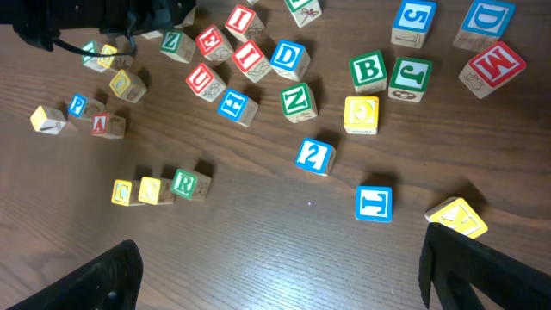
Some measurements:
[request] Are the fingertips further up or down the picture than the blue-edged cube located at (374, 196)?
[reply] Down.
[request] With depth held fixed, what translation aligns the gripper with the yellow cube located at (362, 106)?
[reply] Right by 8.2cm, then up by 0.3cm.
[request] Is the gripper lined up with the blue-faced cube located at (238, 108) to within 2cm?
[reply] No.
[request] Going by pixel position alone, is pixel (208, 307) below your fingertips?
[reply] Yes.
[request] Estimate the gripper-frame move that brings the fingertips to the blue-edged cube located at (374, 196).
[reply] Right by 8.8cm, then down by 6.6cm, then forward by 13.7cm.
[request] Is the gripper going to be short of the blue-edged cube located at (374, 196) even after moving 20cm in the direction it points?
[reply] No.
